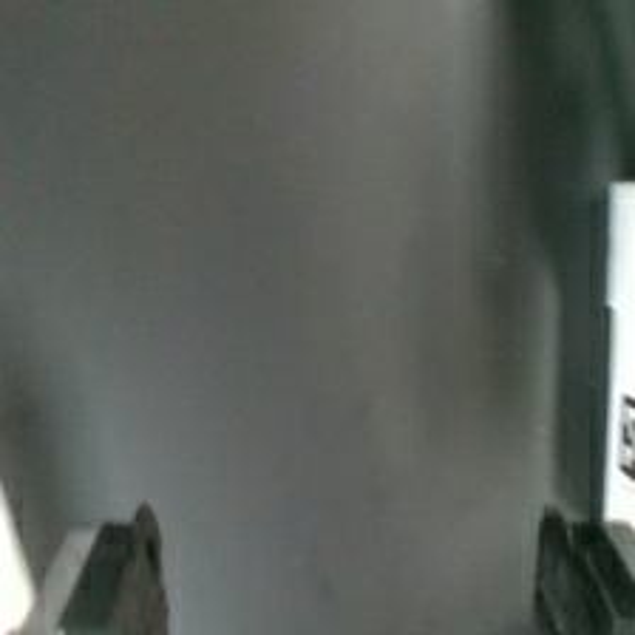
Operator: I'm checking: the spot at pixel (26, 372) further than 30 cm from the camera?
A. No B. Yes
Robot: A.
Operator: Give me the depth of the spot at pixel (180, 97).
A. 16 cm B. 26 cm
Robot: A.
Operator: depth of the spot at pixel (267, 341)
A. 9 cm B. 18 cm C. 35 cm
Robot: B.
